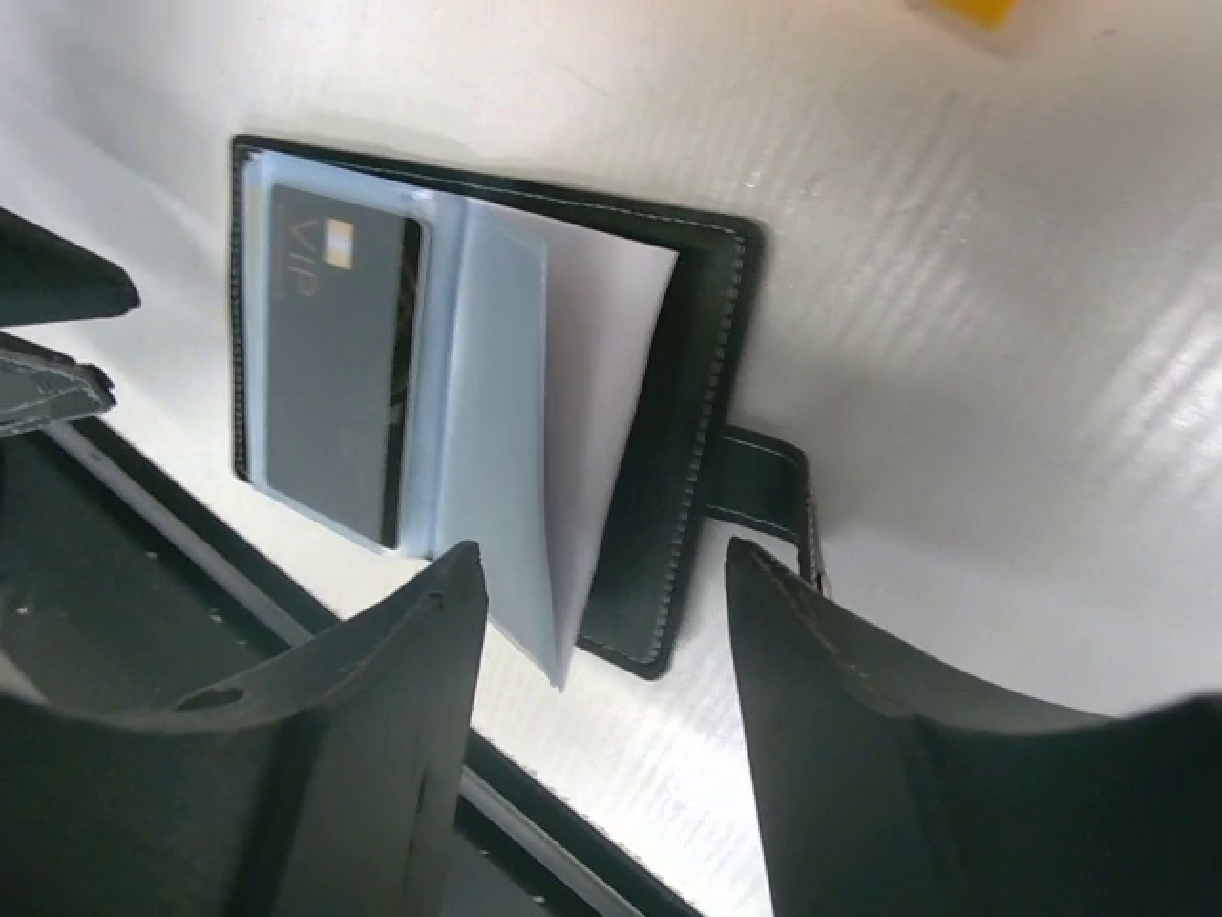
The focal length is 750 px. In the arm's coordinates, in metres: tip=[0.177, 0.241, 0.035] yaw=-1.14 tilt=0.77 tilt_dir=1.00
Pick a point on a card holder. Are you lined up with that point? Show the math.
Card holder: pixel (684, 469)
Going straight down, the gripper lands at: (659, 520)
Error right in the picture ≈ 0.006 m
Error up in the picture ≈ 0.014 m
Picture right, in the arm's axes = (cos(yaw), sin(yaw)) = (cos(-1.14), sin(-1.14)) = (0.418, -0.909)
Picture up, in the arm's axes = (-sin(yaw), cos(yaw)) = (0.909, 0.418)
Move = error right × picture right + error up × picture up = 0.006 × (0.418, -0.909) + 0.014 × (0.909, 0.418) = (0.015, 0.000) m
Goal = tip + move = (0.177, 0.241) + (0.015, 0.000) = (0.192, 0.241) m
Distance to move = √(0.015² + 0.000²) = 0.015 m
Lined up (within 0.02 m)? 0.015 < 0.02, so yes
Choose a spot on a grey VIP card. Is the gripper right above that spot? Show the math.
Grey VIP card: pixel (346, 258)
Going straight down, the gripper lands at: (659, 520)
Error right in the picture ≈ -0.084 m
Error up in the picture ≈ 0.059 m
Picture right, in the arm's axes = (cos(yaw), sin(yaw)) = (cos(-1.14), sin(-1.14)) = (0.418, -0.909)
Picture up, in the arm's axes = (-sin(yaw), cos(yaw)) = (0.909, 0.418)
Move = error right × picture right + error up × picture up = -0.084 × (0.418, -0.909) + 0.059 × (0.909, 0.418) = (0.019, 0.101) m
Goal = tip + move = (0.177, 0.241) + (0.019, 0.101) = (0.196, 0.342) m
Distance to move = √(0.019² + 0.101²) = 0.103 m
Lined up (within 0.02 m)? 0.103 ≥ 0.02, so no
